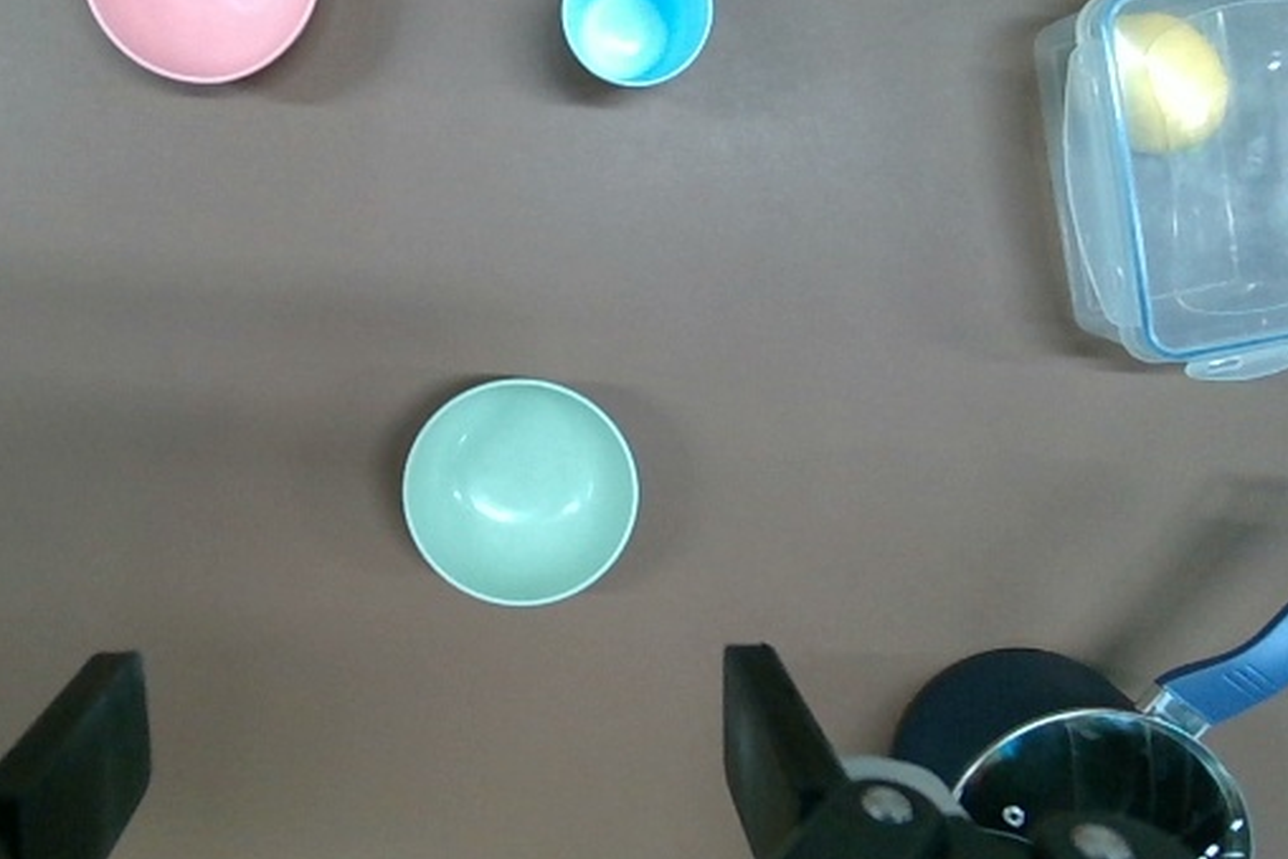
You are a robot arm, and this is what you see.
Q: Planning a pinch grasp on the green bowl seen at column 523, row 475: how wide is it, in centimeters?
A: 14 cm.
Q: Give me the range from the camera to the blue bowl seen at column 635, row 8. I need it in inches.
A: 22 in.
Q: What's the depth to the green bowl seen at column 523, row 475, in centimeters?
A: 61 cm.
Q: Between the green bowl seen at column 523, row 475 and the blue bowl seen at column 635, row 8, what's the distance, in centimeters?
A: 29 cm.
